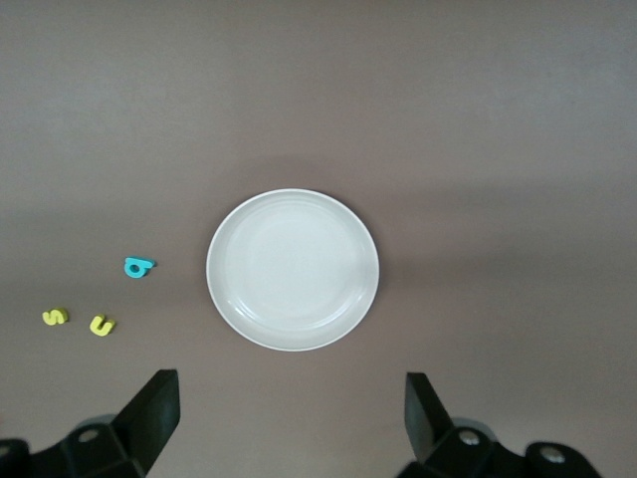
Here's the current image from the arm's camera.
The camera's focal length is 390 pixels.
> what's the real distance the beige plate near column 294, row 270 to point column 576, row 205
Use a full sentence.
The beige plate near column 294, row 270 and point column 576, row 205 sit about 35cm from each other.
> Report the depth value at the beige plate near column 294, row 270. Use a full sentence.
The beige plate near column 294, row 270 lies at roughly 47cm from the camera.
> Let me check the distance from point column 139, row 346 to point column 228, row 352. Use a full sentence.
The segment joining point column 139, row 346 and point column 228, row 352 has a length of 11cm.
> what is distance of point column 218, row 243 to the camera
Use a full sentence.
From where the picture was taken, point column 218, row 243 is about 44cm away.
> How far away from the viewer does point column 228, row 352 sit? Use a full sentence.
The camera sees point column 228, row 352 at a depth of 50cm.
